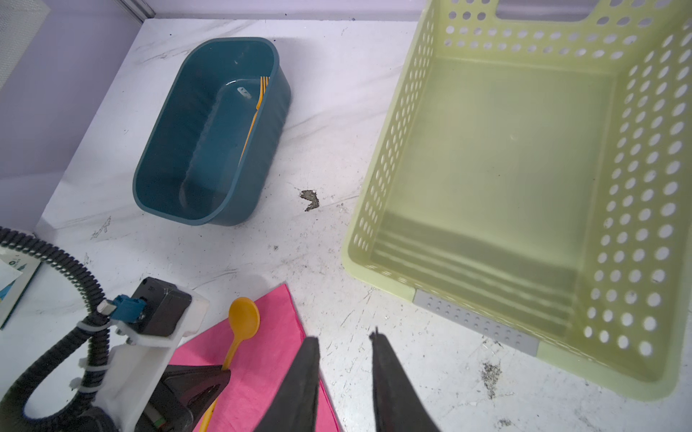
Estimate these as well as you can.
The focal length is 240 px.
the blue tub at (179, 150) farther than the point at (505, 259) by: 0.120 m.
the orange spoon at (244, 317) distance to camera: 0.285 m.
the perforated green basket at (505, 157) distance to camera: 0.264 m.
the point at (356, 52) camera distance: 0.356 m.
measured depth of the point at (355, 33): 0.365 m.
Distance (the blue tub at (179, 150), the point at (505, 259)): 0.440 m.
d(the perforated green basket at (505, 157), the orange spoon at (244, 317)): 0.340 m.
